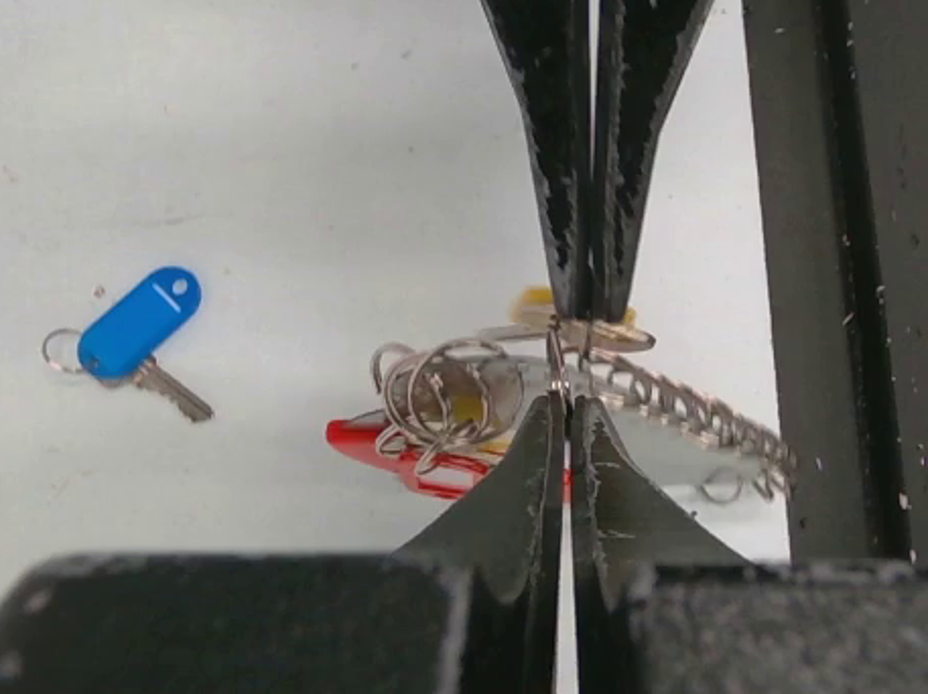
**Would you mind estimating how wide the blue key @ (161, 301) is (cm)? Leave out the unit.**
2.1

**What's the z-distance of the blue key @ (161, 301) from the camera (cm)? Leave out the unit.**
28.6

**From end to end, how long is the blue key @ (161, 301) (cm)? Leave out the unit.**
4.8

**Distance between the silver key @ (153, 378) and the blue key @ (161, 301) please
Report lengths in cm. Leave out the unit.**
2.8

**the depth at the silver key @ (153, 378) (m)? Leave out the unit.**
0.282

